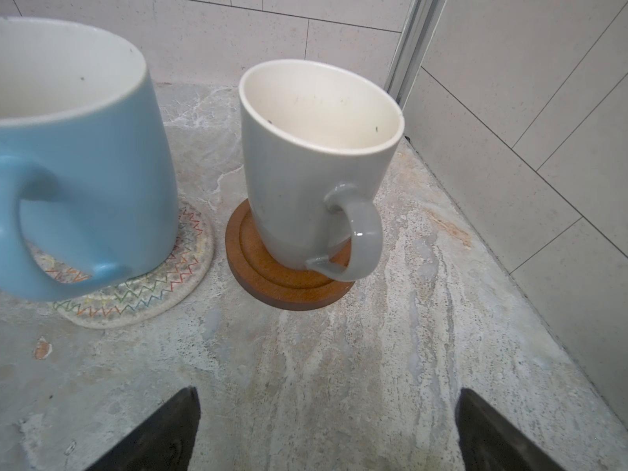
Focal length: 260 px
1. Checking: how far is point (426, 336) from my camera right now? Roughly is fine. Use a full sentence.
Point (426, 336) sits 185 millimetres from the camera.
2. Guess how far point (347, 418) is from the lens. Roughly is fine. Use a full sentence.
Measured from the camera, point (347, 418) is 146 millimetres away.
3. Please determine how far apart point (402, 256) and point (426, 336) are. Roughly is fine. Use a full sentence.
A straight line from point (402, 256) to point (426, 336) would be 67 millimetres long.
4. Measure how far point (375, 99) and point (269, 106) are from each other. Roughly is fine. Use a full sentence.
As the crow flies, point (375, 99) to point (269, 106) is 59 millimetres.
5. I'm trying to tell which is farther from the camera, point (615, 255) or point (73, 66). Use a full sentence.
For point (615, 255) versus point (73, 66), the deeper object is point (615, 255).
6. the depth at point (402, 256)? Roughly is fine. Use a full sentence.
Along the camera's viewing axis, point (402, 256) is 229 millimetres out.
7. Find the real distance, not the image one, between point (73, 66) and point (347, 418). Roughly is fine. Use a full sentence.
distance from point (73, 66) to point (347, 418) is roughly 223 millimetres
